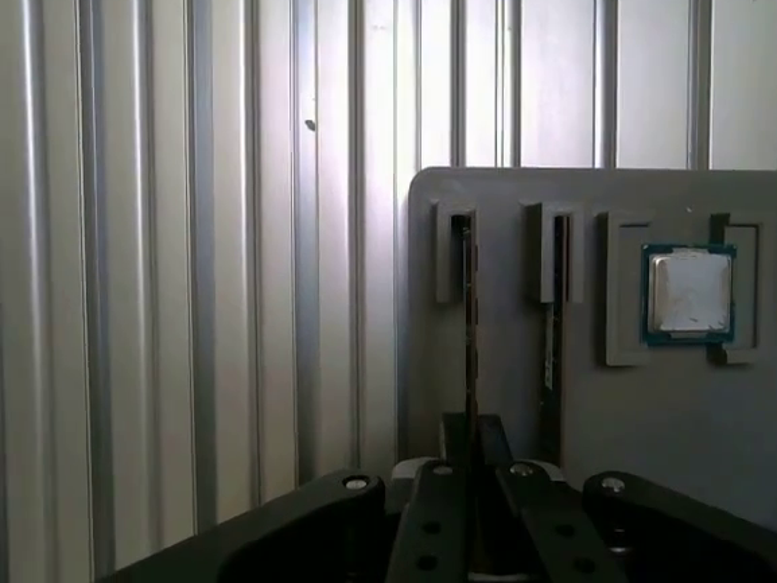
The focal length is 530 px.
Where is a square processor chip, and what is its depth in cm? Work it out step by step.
Position in the image: (687, 283)
Endpoints: (688, 245), (688, 344)
Apparent size = 344 - 245 = 99 px
True size ≈ 3.7 cm
Distance from the camera = focal length · true size / apparent size = 530 · 3.7 / 99 = 19.8 cm
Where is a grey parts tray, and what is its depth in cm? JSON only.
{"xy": [707, 420], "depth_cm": 21.0}
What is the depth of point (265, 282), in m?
0.207
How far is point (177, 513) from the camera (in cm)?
20.9
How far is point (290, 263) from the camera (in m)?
0.207
